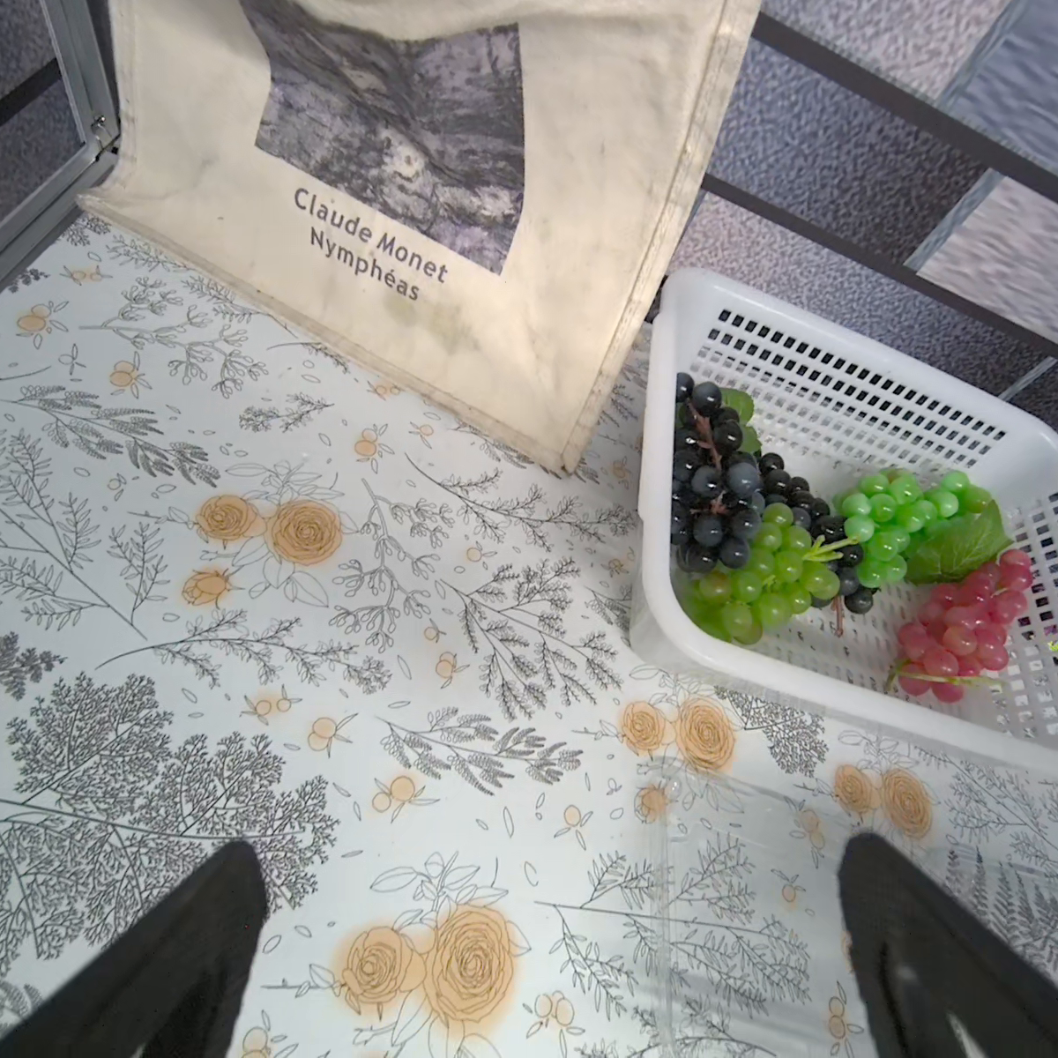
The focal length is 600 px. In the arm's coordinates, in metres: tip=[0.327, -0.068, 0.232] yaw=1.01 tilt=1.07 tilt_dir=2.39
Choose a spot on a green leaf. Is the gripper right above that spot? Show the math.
Green leaf: at (967, 541)
Where the gripper would land: (385, 904)
Offset right in the picture ≈ 0.371 m
Offset up in the picture ≈ 0.209 m
Picture right, in the arm's axes = (cos(yaw), sin(yaw)) = (cos(1.01), sin(1.01)) = (0.532, 0.847)
Picture up, in the arm's axes = (-sin(yaw), cos(yaw)) = (-0.847, 0.532)
Move = offset right * picture right + offset up * picture up = 0.371 * (0.532, 0.847) + 0.209 * (-0.847, 0.532) = (0.020, 0.425) m
New position = tip + move = (0.327, -0.068) + (0.020, 0.425) = (0.347, 0.357) m
Distance to move = sqrt(0.020^2 + 0.425^2) = 0.425 m
Lined up (within 0.02 m)? 0.425 >= 0.02, so no
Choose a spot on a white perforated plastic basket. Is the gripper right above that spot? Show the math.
White perforated plastic basket: at (861, 409)
Where the gripper would land: (385, 904)
Offset right in the picture ≈ 0.300 m
Offset up in the picture ≈ 0.299 m
Picture right, in the arm's axes = (cos(yaw), sin(yaw)) = (cos(1.01), sin(1.01)) = (0.532, 0.847)
Picture up, in the arm's axes = (-sin(yaw), cos(yaw)) = (-0.847, 0.532)
Move = offset right * picture right + offset up * picture up = 0.300 * (0.532, 0.847) + 0.299 * (-0.847, 0.532) = (-0.094, 0.413) m
New position = tip + move = (0.327, -0.068) + (-0.094, 0.413) = (0.233, 0.345) m
Distance to move = sqrt((-0.094)^2 + 0.413^2) = 0.424 m
Lined up (within 0.02 m)? 0.424 >= 0.02, so no
